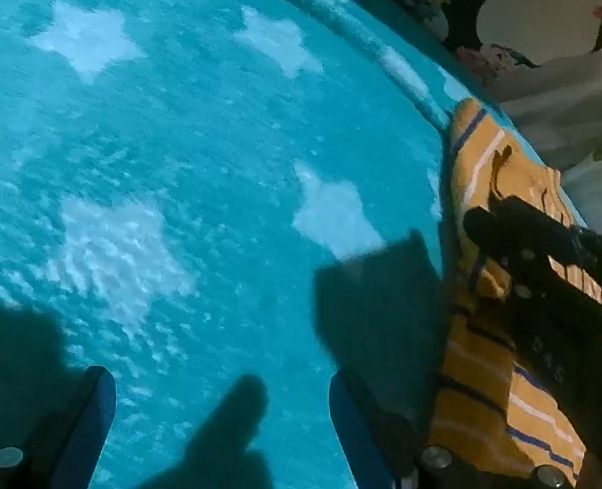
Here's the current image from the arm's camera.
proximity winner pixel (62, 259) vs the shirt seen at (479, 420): Pixel (62, 259)
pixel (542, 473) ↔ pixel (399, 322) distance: 13.6 centimeters
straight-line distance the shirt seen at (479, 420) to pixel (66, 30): 28.8 centimeters
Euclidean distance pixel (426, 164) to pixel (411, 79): 6.8 centimeters
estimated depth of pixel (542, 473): 6.9 centimeters
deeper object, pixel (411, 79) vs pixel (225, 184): Pixel (411, 79)
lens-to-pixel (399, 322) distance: 20.5 centimeters
